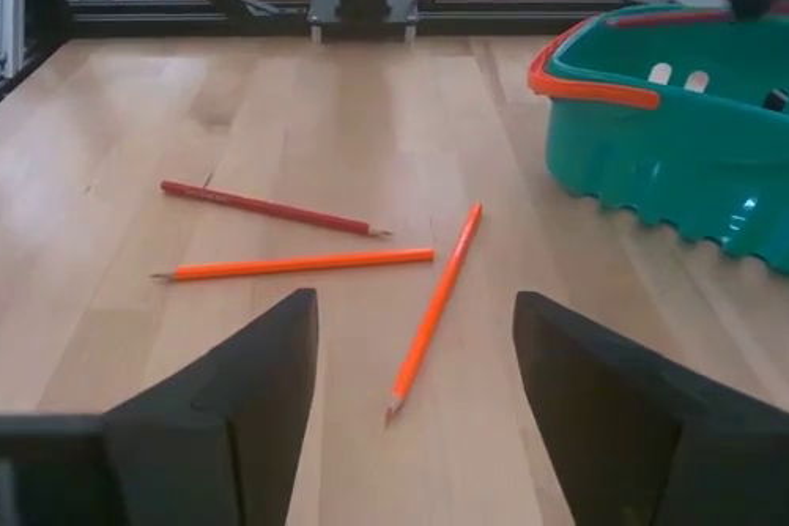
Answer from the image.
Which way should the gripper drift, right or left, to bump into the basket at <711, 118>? Right
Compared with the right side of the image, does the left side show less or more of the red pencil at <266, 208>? More
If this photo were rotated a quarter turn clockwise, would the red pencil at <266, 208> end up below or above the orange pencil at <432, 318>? Above
